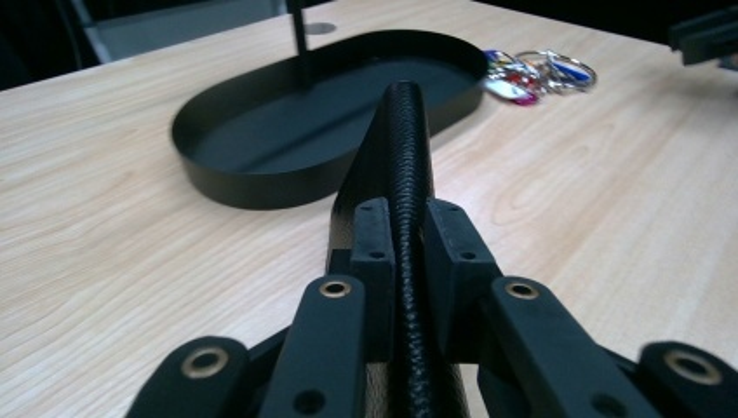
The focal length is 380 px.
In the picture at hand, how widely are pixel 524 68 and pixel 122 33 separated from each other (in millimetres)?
1553

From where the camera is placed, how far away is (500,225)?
0.240m

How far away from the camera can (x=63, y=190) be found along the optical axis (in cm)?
26.8

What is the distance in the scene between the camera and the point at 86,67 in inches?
60.43

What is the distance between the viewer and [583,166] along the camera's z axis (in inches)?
11.15

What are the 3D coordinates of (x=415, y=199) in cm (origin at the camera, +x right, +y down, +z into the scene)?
(1.5, -0.3, 12.8)

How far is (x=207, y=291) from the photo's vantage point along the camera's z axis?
206 millimetres

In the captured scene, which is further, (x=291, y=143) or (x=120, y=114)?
(x=120, y=114)

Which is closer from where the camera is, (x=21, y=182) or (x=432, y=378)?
(x=432, y=378)

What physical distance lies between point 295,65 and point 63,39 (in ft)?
5.494

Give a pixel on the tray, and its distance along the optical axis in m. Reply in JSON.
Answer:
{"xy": [253, 187], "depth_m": 0.239}

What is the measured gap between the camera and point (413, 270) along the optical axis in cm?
9.9

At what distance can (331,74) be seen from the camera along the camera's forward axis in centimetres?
39.7

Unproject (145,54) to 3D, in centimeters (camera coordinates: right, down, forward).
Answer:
(-26.9, -18.6, 45.0)

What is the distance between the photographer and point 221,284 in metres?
0.209

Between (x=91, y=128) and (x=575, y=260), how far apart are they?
0.395m

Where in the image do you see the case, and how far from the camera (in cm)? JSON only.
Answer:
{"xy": [404, 138], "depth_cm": 16.1}

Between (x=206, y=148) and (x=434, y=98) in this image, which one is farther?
(x=434, y=98)
